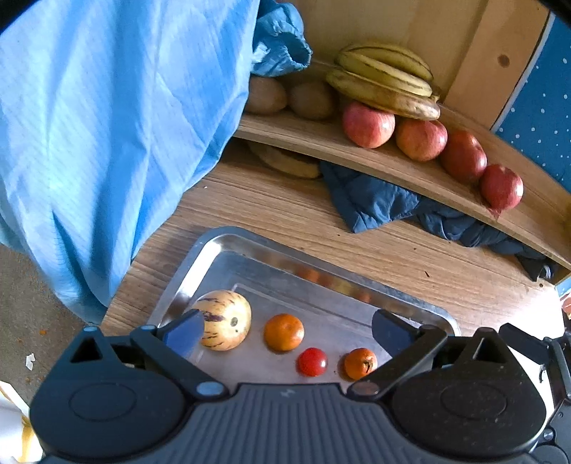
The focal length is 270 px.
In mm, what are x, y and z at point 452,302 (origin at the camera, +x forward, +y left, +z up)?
(271, -200, -71)

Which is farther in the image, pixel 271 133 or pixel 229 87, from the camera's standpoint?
pixel 271 133

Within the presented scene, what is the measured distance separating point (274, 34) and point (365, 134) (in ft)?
0.494

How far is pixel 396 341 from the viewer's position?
0.107 m

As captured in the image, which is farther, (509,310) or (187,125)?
(509,310)

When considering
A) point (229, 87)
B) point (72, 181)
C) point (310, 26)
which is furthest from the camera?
point (310, 26)

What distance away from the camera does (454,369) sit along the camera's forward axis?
0.196 ft

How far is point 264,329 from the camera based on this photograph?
0.715 ft

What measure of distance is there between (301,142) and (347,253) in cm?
13.6

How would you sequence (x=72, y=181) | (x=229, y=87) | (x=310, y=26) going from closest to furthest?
1. (x=72, y=181)
2. (x=229, y=87)
3. (x=310, y=26)

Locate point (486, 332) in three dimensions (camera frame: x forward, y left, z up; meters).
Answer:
(0.078, -0.078, -0.035)

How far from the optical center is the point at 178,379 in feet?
0.201

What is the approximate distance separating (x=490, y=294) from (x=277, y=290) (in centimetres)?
29.5

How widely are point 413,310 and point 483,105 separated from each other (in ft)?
0.979

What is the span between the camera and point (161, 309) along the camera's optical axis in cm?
20.8

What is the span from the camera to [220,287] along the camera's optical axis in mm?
244

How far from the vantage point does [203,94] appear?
22.7 centimetres

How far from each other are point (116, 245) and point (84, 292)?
12.1 centimetres

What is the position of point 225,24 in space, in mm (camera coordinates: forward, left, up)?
(196, 64, 225)

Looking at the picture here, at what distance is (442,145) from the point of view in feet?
0.865

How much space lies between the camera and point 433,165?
11.86 inches

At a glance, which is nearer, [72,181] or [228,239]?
[72,181]

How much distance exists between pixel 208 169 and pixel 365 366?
27.7 cm
